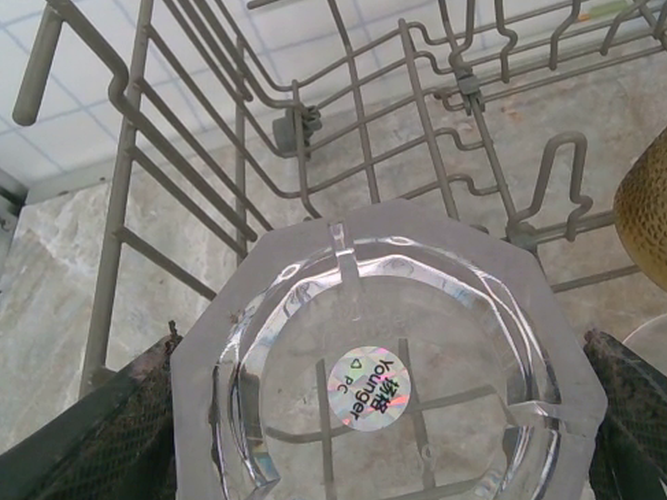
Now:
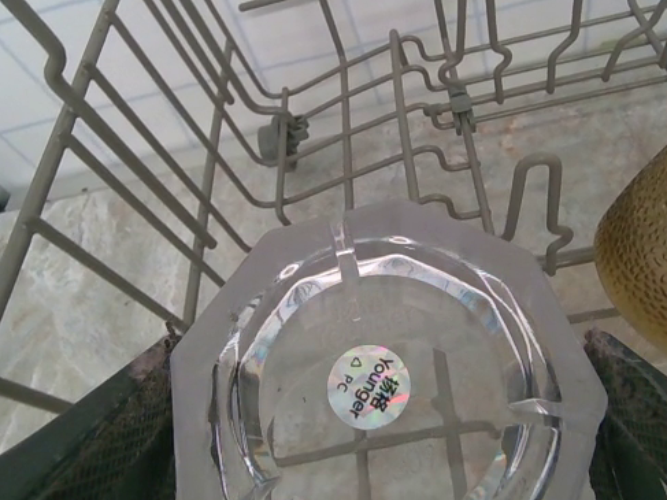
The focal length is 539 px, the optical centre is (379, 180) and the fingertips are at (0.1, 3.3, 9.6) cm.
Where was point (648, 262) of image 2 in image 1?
out of view
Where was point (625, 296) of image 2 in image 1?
[650, 260]
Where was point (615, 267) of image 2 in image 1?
[639, 235]
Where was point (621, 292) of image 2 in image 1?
[645, 256]
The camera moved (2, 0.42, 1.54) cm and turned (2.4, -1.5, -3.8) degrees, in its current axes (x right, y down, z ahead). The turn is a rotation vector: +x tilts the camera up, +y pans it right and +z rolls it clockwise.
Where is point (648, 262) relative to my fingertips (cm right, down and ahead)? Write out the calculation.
In image 1: out of view, so can't triangulate
Depth ~ 16.5 cm
Right of the camera = (x - centre x) * depth / focal length = (648 - 379) * 16.5 / 539 = 8.2 cm
Down from the camera = (y - centre y) * depth / focal length = (262 - 180) * 16.5 / 539 = 2.5 cm
Offset = (right, down, depth) - fingertips = (8.2, 2.5, 16.5) - (0.1, 3.3, 9.6) = (8.1, -0.8, 6.9) cm
Between the fingers? no
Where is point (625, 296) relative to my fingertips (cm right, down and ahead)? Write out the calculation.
In image 1: (650, 260)
Lens distortion: small
Corrected for the turn = (650, 260) rotated by (-2.4, 1.5, 3.8) degrees = (663, 303)
Shift in x = 663 - 625 = 38 px
Pixels from centre = 663 - 379 = 284 px
Depth = (focal length * move right - pixels from centre * move ahead) / shift = (539 * 2 - 284 * 1.54) / 38 = (1078 - 437.36) / 38 = 640.64 / 38 = 16.9 cm
Right of the camera = (x - centre x) * depth / focal length = (625 - 379) * 16.9 / 539 = 7.7 cm
Down from the camera = (y - centre y) * depth / focal length = (296 - 180) * 16.9 / 539 = 3.6 cm
Offset = (right, down, depth) - fingertips = (7.7, 3.6, 16.9) - (0.1, 3.3, 9.6) = (7.6, 0.3, 7.3) cm
Between the fingers? no
